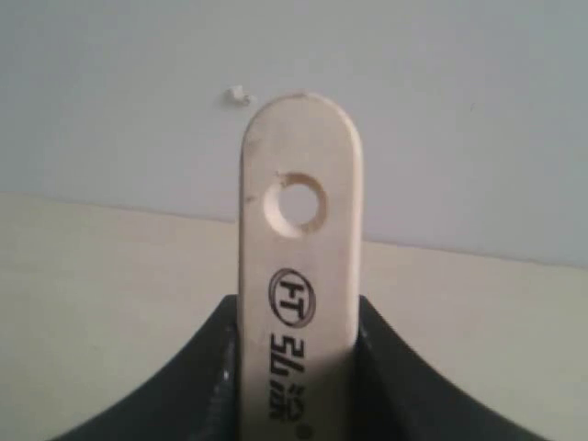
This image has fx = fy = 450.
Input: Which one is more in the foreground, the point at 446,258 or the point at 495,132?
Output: the point at 495,132
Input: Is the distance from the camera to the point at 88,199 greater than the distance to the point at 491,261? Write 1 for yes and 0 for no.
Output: 1
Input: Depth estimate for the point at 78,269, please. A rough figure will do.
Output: 394 mm
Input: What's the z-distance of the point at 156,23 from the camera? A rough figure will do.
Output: 346 mm
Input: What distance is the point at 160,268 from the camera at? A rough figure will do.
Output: 388 mm
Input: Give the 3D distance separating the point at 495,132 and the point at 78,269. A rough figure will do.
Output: 353 mm
